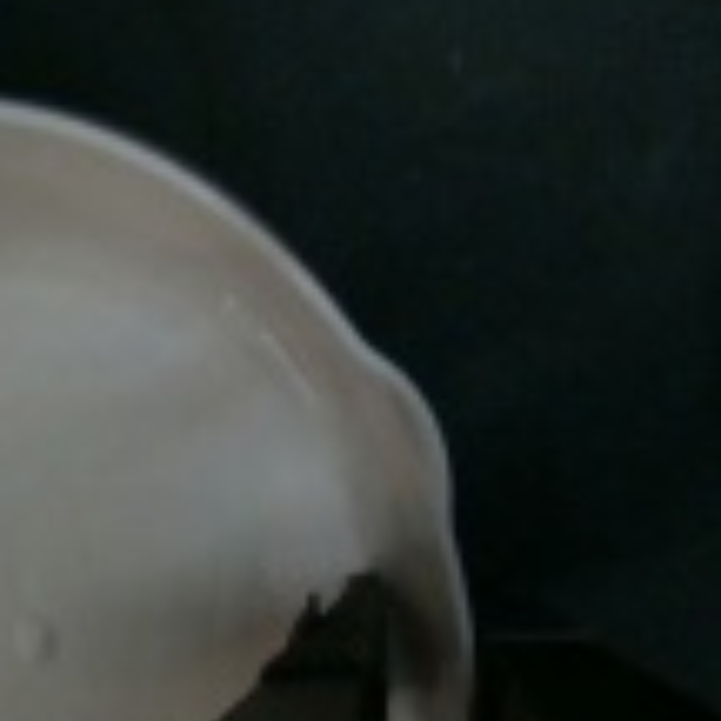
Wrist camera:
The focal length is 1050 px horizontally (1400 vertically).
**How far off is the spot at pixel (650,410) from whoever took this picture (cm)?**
14.6

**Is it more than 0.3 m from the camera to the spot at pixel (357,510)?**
No.

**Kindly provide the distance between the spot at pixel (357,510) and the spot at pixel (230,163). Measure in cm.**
3.7

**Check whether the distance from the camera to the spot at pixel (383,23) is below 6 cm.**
No.

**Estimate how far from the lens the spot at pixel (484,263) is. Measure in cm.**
14.1

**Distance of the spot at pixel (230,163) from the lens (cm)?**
13.7

